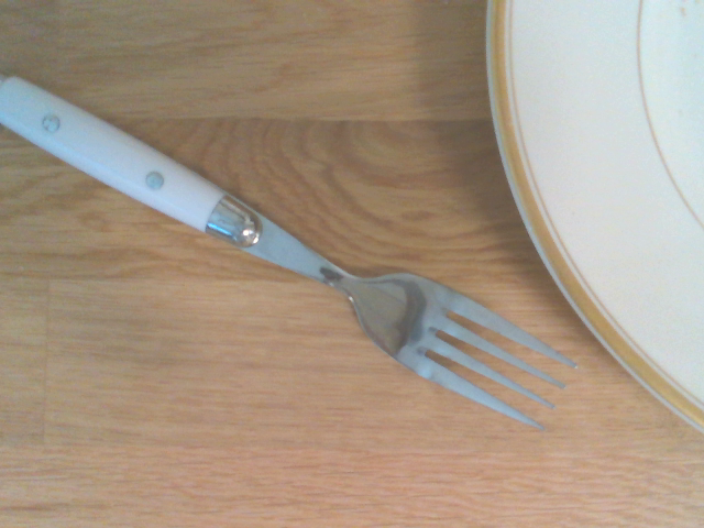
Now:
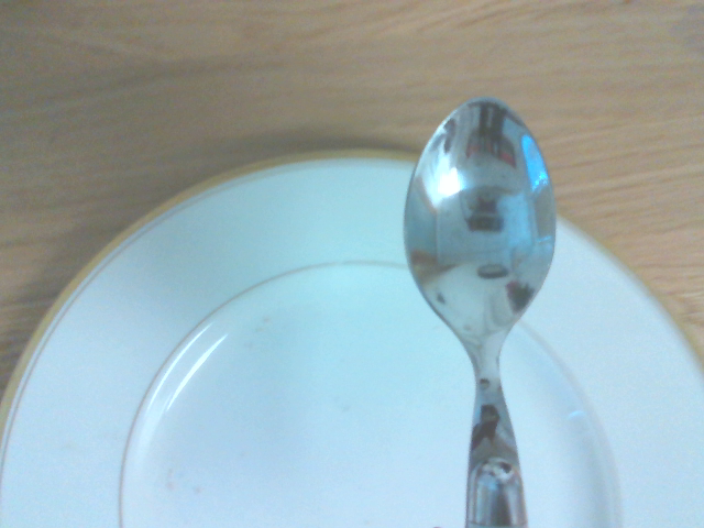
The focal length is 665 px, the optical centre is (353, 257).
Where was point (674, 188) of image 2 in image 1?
out of view
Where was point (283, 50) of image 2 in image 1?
out of view
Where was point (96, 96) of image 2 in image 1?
out of view
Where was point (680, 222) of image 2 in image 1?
out of view
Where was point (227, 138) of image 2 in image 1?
out of view
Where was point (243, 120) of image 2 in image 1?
out of view
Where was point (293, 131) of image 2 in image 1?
out of view
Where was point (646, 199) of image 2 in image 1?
out of view
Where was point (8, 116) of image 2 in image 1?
out of view
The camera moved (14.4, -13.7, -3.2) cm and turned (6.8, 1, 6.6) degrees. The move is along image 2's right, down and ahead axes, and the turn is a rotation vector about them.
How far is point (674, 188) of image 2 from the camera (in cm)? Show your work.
In image 1: out of view, so can't triangulate
Depth ≈ 26.3 cm
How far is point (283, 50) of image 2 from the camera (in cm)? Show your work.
In image 1: out of view, so can't triangulate
Depth ≈ 25.5 cm
